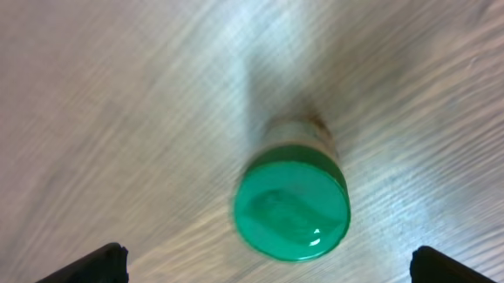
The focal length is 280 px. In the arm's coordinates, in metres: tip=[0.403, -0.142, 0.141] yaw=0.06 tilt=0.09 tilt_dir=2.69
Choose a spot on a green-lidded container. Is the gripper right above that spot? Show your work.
Green-lidded container: pixel (291, 212)
Going straight down, the gripper lands at: (285, 178)
Gap right in the picture ≈ 0.004 m
Gap up in the picture ≈ -0.020 m
Picture right, in the arm's axes = (cos(yaw), sin(yaw)) = (cos(0.06), sin(0.06)) = (0.998, 0.060)
Picture up, in the arm's axes = (-sin(yaw), cos(yaw)) = (-0.060, 0.998)
Move = gap right * picture right + gap up * picture up = 0.004 * (0.998, 0.060) + (-0.020) * (-0.060, 0.998) = (0.005, -0.020) m
Goal = tip + move = (0.403, -0.142) + (0.005, -0.020) = (0.408, -0.162) m
Distance to move = sqrt(0.005^2 + (-0.020)^2) = 0.021 m
Lined up (within 0.02 m)? 0.021 >= 0.02, so no
